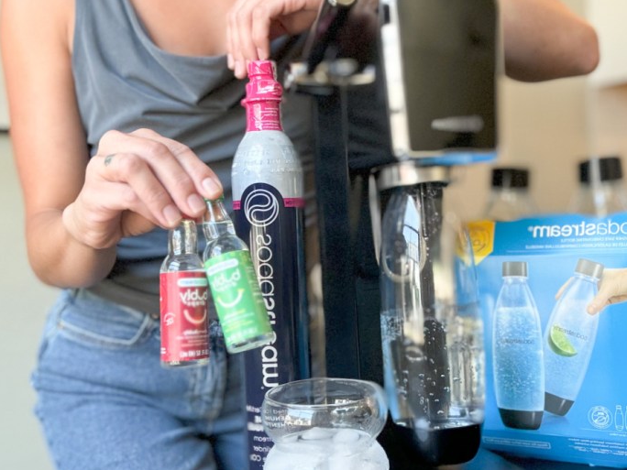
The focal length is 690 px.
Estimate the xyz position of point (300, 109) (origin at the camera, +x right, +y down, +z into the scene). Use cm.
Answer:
(-2, -15, 85)

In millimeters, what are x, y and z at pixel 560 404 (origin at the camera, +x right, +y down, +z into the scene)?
(234, 161, 643)

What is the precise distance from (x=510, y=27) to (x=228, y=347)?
1.73 feet

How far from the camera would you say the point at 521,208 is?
0.99 metres

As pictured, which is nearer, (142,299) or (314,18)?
(314,18)

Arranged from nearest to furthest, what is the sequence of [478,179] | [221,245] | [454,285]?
1. [221,245]
2. [454,285]
3. [478,179]

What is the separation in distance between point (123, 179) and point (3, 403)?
1391mm

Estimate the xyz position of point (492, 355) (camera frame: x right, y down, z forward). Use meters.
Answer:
(0.18, 0.12, 0.68)

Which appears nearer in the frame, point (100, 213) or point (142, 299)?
point (100, 213)

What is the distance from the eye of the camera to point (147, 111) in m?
0.82

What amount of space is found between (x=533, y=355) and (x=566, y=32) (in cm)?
44

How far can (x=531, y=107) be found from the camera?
2290mm

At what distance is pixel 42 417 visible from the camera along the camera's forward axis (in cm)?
85

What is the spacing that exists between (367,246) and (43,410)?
0.48 meters

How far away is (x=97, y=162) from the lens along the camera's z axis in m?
0.55

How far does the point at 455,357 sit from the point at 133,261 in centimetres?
43

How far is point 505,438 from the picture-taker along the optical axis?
0.68 m

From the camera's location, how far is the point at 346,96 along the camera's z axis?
62cm

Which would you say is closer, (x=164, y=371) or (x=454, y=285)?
(x=454, y=285)

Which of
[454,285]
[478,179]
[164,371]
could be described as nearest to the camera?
[454,285]

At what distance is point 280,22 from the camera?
27.3 inches

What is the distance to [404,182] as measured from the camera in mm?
597

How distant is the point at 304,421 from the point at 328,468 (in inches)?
1.6
